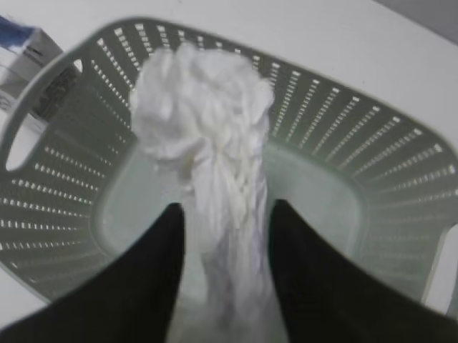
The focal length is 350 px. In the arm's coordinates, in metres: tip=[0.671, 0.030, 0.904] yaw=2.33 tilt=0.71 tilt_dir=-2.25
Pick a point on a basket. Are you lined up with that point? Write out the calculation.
Basket: pixel (376, 201)
Going straight down, the gripper lands at: (244, 243)
Offset right in the image ≈ 0.086 m
Offset up in the image ≈ 0.024 m
Image right, in the arm's axes = (cos(yaw), sin(yaw)) = (cos(2.33), sin(2.33)) = (-0.688, 0.725)
Image up, in the arm's axes = (-sin(yaw), cos(yaw)) = (-0.725, -0.688)
Move = offset right * image right + offset up * image up = 0.086 * (-0.688, 0.725) + 0.024 * (-0.725, -0.688) = (-0.077, 0.046) m
Target = tip + move = (0.671, 0.030) + (-0.077, 0.046) = (0.594, 0.076) m
Distance to move = sqrt((-0.077)^2 + 0.046^2) = 0.090 m
Lined up (within 0.02 m)? 0.090 >= 0.02, so no
